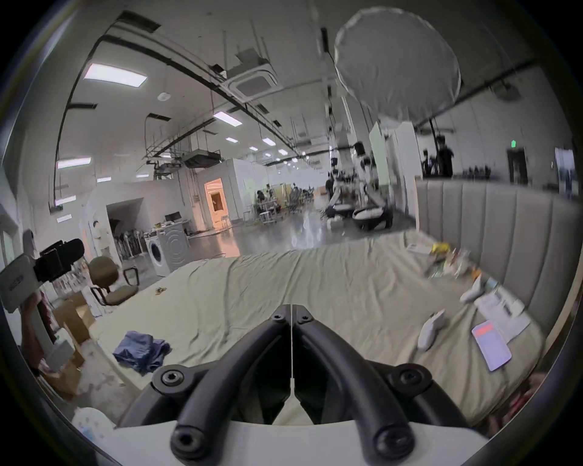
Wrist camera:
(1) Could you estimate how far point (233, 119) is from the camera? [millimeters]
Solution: Close to 4237 mm.
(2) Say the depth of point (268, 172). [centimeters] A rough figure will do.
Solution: Roughly 713 cm from the viewpoint.
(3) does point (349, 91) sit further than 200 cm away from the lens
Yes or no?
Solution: No.
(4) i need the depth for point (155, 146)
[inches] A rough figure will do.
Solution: It's roughly 196 in from the lens.
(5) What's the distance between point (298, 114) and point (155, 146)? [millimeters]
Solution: Just about 6142 mm.
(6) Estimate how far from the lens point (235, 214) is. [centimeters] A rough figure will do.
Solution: About 685 cm from the camera.
